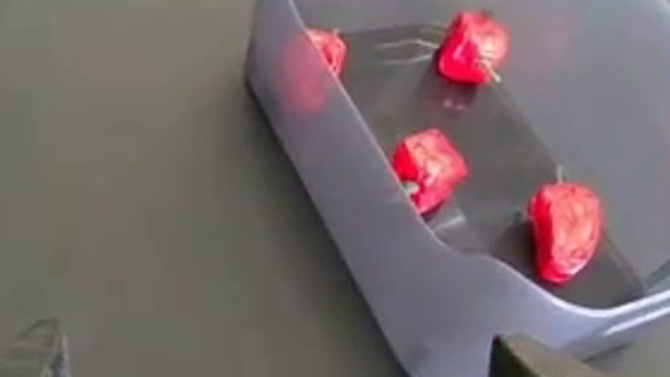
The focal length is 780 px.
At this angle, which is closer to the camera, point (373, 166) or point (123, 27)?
point (373, 166)

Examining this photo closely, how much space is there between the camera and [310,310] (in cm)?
28.5

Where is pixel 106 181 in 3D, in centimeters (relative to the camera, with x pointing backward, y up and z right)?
(-29.1, 0.3, -8.7)

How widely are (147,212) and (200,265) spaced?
2.9 cm

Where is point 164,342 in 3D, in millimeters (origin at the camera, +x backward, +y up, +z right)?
(-258, -52, -58)

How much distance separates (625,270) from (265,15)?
186 millimetres

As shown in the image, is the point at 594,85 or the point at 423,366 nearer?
the point at 423,366

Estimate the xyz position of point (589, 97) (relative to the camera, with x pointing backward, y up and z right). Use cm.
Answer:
(-35.9, 3.9, 10.9)

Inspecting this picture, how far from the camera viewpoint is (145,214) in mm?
288

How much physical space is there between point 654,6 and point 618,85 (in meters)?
0.035

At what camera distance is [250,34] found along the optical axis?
368 mm

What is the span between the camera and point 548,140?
1.242ft

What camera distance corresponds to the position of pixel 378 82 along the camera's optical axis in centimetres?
37.0

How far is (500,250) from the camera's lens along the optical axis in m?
0.331

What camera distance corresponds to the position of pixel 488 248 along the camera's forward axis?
12.98 inches

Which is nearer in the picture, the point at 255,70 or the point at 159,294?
the point at 159,294

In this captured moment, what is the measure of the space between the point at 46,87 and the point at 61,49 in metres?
0.023

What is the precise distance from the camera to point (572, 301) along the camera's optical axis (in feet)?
1.069

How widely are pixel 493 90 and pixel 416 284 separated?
0.161 m

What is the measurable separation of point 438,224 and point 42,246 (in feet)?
0.519

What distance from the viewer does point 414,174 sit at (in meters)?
0.315

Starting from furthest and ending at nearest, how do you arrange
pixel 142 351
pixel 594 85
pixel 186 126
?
1. pixel 594 85
2. pixel 186 126
3. pixel 142 351

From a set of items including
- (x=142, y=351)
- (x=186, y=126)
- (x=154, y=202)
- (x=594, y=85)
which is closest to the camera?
(x=142, y=351)
